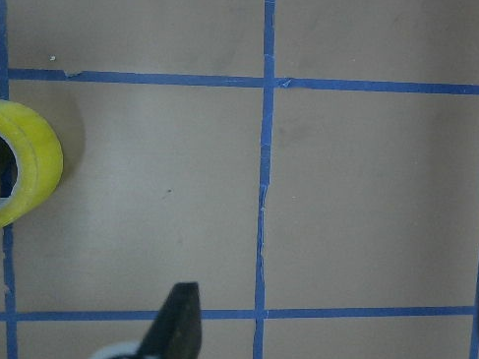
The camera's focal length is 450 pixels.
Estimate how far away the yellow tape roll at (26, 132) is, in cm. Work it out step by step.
True size ≈ 9.7 cm
Opposite edges: (24, 105), (24, 213)
Size in the image = 213 - 105 = 108 px
Distance = focal length × true size / size in the image = 450 × 9.7 / 108 = 40.4 cm
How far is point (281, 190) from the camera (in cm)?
45.7
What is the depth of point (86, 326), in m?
0.454
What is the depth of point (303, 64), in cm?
44.4
